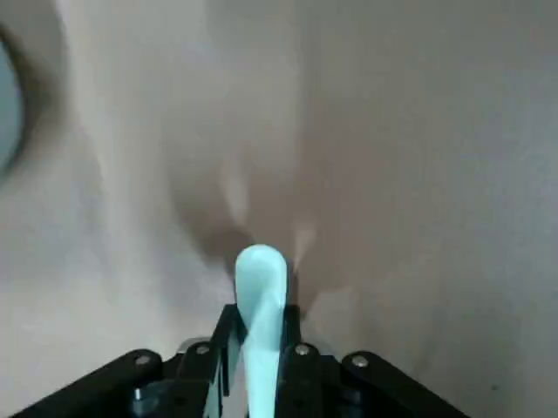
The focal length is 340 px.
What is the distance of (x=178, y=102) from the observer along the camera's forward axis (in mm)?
137

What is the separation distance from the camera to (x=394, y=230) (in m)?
0.150

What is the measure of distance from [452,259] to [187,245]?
122 mm

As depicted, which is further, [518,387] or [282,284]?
[518,387]

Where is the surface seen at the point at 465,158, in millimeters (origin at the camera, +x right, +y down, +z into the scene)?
(76, -23, 139)

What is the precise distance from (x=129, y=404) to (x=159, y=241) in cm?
7.4

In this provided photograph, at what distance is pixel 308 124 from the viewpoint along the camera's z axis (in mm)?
138

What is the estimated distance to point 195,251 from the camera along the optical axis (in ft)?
0.517

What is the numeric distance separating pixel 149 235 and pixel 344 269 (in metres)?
0.092

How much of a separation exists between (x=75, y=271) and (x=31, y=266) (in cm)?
2.2

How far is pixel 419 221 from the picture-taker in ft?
0.486

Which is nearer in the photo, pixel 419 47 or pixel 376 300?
pixel 419 47

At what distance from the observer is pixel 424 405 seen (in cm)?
8.3

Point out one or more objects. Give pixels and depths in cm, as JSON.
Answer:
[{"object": "spoon", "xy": [261, 292], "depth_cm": 14.2}]

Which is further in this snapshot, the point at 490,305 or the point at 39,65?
the point at 490,305

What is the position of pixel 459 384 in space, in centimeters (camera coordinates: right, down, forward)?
(9.3, 8.9, 17.4)

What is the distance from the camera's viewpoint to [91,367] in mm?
182

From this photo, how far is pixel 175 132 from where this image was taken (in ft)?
0.463
